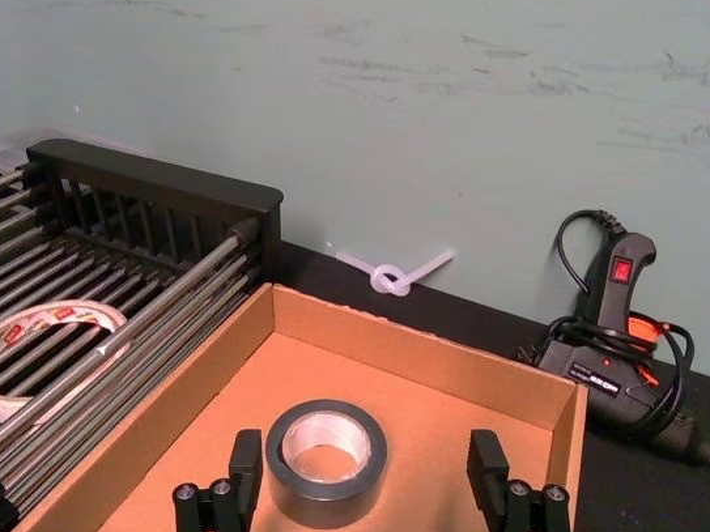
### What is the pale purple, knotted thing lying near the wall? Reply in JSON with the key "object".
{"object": "a knotted strip or tube"}

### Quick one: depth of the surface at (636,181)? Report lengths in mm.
301

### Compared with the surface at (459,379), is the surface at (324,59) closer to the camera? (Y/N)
N

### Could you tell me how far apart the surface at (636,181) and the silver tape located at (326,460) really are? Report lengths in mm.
238

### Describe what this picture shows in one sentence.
A gripper reaches over a cardboard box holding a roll of grey tape, with a metal rack on the left and a black corded tool on the right, against a pale wall.

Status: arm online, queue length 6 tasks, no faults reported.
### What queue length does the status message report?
6 tasks

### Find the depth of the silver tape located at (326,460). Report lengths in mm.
275

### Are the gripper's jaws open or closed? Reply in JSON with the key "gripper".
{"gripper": "open"}

